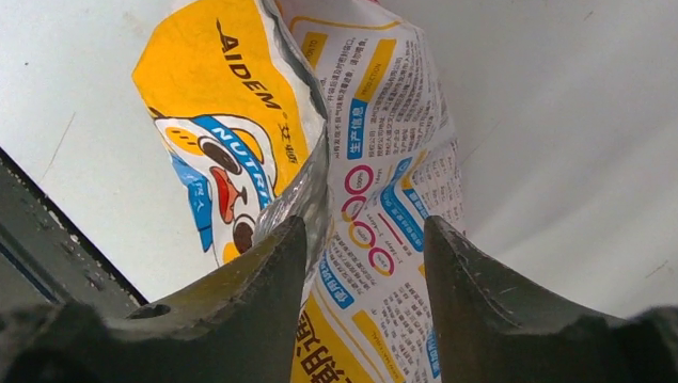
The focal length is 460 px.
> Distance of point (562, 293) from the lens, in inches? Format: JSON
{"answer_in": 16.8}
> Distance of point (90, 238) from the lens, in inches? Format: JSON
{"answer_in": 17.1}
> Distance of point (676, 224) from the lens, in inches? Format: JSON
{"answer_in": 16.0}
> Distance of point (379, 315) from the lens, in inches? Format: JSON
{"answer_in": 9.4}
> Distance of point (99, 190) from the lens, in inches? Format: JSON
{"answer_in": 16.6}
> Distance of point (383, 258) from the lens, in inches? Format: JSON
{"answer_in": 10.3}
